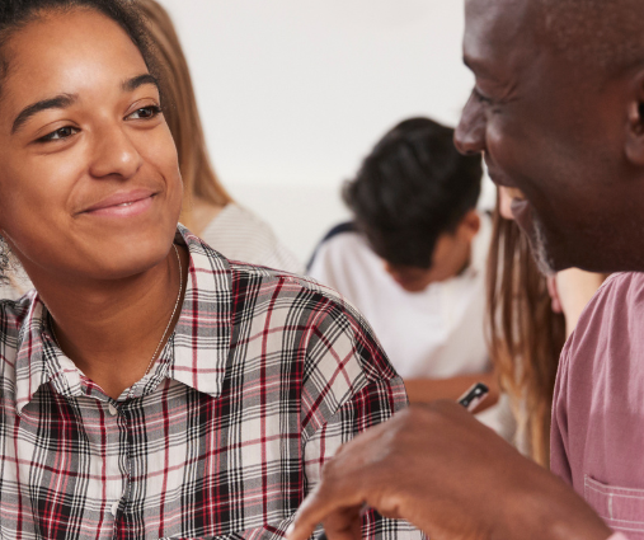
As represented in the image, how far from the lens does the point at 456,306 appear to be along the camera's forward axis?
2839 mm

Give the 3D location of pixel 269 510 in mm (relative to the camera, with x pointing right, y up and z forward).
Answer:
(-53, -245, 1148)

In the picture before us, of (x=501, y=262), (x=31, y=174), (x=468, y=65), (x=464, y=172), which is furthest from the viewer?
(x=464, y=172)

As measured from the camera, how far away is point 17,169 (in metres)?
1.17

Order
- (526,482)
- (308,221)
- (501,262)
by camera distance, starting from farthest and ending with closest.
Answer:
(308,221)
(501,262)
(526,482)

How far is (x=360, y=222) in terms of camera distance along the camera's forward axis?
2854 millimetres

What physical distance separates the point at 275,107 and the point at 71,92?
11.1ft

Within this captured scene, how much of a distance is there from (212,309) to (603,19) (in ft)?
2.01

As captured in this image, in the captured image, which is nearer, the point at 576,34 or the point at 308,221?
the point at 576,34

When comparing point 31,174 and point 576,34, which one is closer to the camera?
point 576,34

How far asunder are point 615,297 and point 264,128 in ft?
11.8

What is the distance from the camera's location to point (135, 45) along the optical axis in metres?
1.25

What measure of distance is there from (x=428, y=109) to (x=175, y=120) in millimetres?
2316

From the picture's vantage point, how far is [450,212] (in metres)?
2.75

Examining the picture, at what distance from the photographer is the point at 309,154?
14.8 feet

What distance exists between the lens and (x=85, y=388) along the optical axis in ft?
3.91

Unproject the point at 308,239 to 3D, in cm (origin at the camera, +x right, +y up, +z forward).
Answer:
(-5, 12, 452)

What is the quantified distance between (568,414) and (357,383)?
0.23 metres

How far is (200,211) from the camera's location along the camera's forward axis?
2365mm

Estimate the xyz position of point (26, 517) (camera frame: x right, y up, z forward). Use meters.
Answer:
(-0.31, -0.26, 1.20)

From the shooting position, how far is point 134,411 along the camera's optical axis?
1.20 metres

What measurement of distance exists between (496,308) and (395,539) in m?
1.17

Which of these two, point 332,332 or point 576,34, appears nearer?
point 576,34
